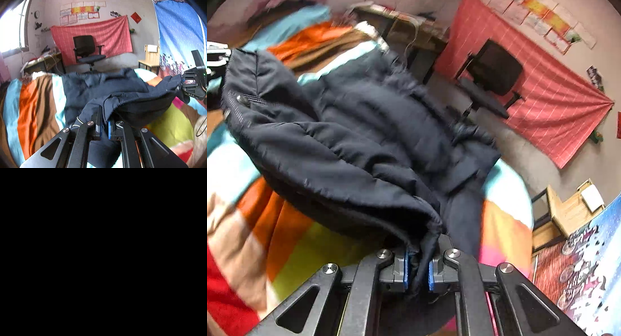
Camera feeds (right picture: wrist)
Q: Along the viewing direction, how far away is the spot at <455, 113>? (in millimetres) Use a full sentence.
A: The z-distance from the camera to the spot at <455, 113> is 1531 mm.
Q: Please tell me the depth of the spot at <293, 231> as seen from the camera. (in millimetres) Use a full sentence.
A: The distance from the camera to the spot at <293, 231> is 176 mm.
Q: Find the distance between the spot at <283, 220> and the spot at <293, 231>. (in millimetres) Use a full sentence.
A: From the spot at <283, 220> to the spot at <293, 231> it is 24 mm.
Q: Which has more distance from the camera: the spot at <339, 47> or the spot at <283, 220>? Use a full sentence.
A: Between the spot at <283, 220> and the spot at <339, 47>, the object deeper in the scene is the spot at <339, 47>.
